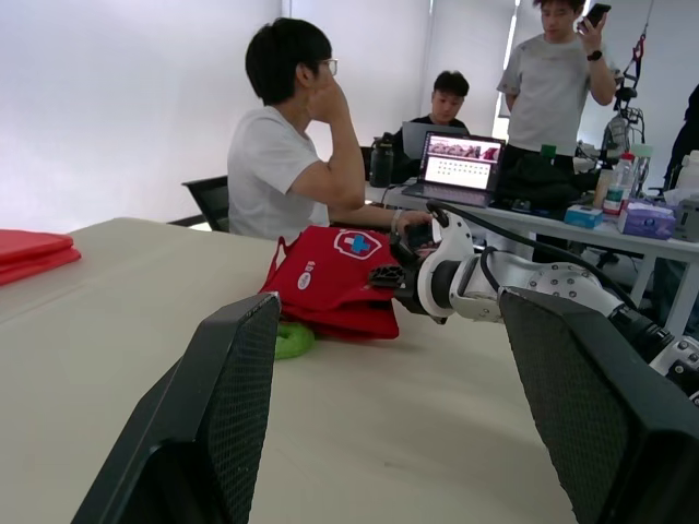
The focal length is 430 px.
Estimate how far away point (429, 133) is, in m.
1.483
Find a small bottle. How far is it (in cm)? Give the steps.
Position in the image: (623, 179)
Opposite edges: (611, 214), (631, 154)
Size in the image = √((631 - 611)² + (214 - 154)²) = 63 px
Real size ≈ 16.9 cm
Depth = focal length · real size / size in the image = 430 · 16.9 / 63 = 115.3 cm
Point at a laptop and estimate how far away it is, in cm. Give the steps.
Position in the image: (460, 166)
Opposite edges: (421, 162), (496, 174)
Size in the image = √((496 - 421)² + (174 - 162)²) = 76 px
Real size ≈ 25.8 cm
Depth = focal length · real size / size in the image = 430 · 25.8 / 76 = 146.0 cm
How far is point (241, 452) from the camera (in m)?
0.070
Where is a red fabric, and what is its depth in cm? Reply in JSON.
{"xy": [321, 278], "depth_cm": 48.6}
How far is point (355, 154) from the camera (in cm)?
91.8
